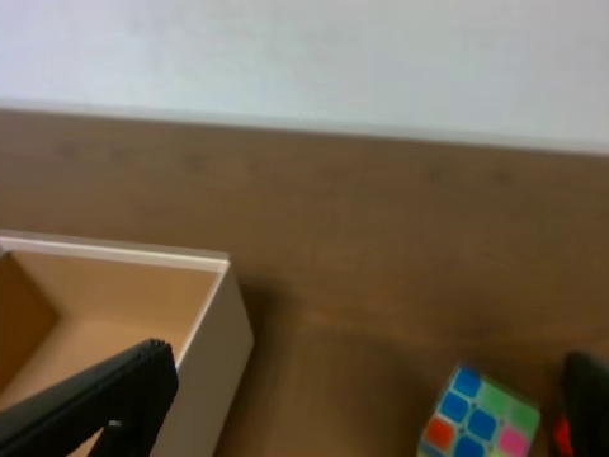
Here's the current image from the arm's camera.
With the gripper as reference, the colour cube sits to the right.
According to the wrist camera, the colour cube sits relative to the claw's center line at 139 millimetres down.
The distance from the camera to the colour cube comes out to 245 millimetres.
